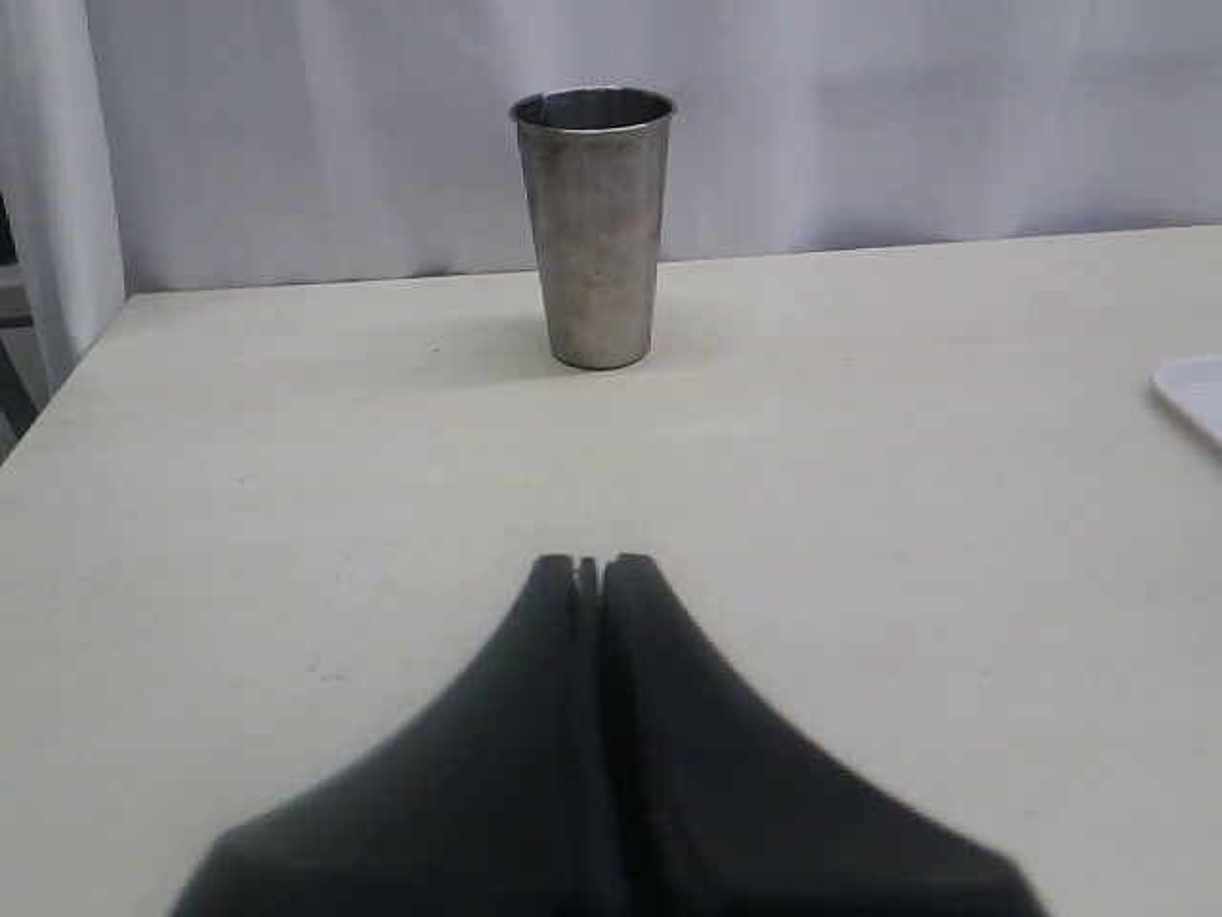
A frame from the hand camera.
(1) Where should a text box go to avoid covering the tray at (x=1196, y=392), left or right?
Solution: left
(2) If the image were cropped to keep only x < width / 2, would the part of the tray at (x=1196, y=392) be cut out?
Solution: yes
